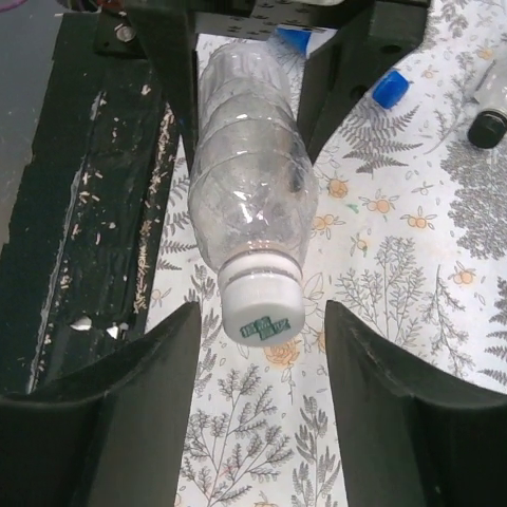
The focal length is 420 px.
The loose blue cap at (390, 89) remains still. In the picture, must the white cap at (263, 304) travel down or up to get to it? Return JSON. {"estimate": "up"}
To end up at the white cap at (263, 304), should the loose blue cap at (390, 89) be nudged left or right? Return JSON. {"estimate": "left"}
camera-relative depth of the loose blue cap at (390, 89) versus the white cap at (263, 304): farther or closer? Return JSON. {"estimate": "farther"}
